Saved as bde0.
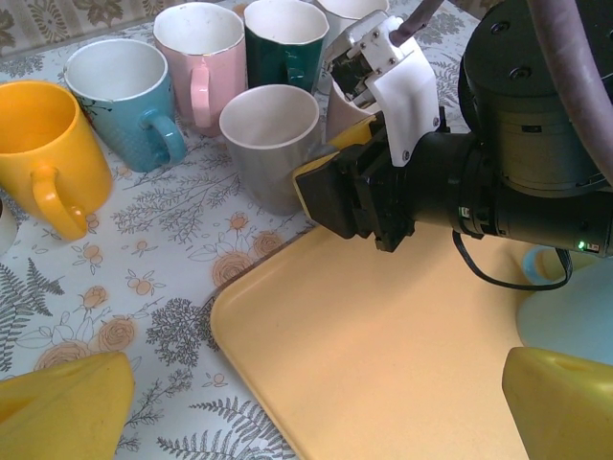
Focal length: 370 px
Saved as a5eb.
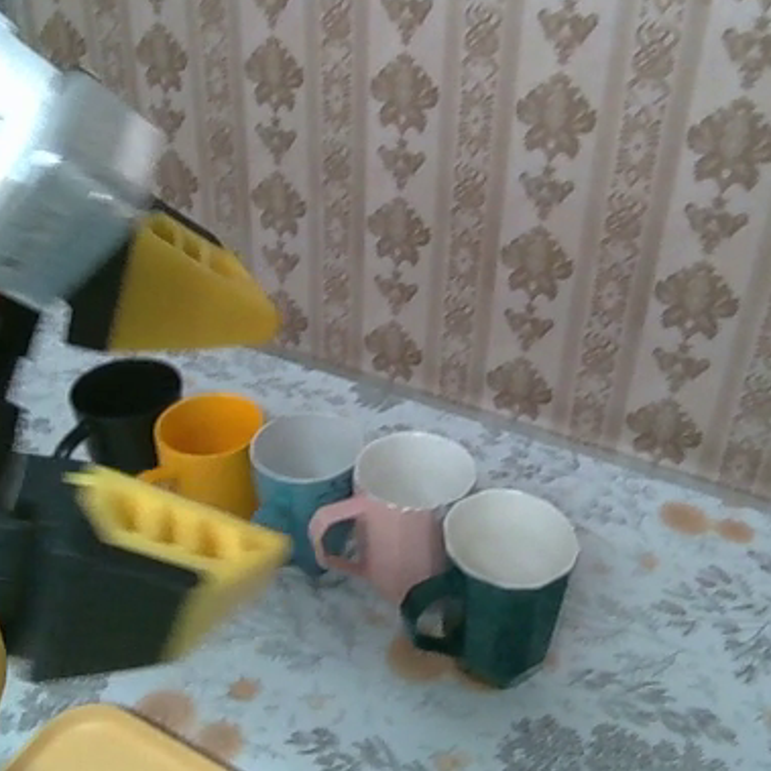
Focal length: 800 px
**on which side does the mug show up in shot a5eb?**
right

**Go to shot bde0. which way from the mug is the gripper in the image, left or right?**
right

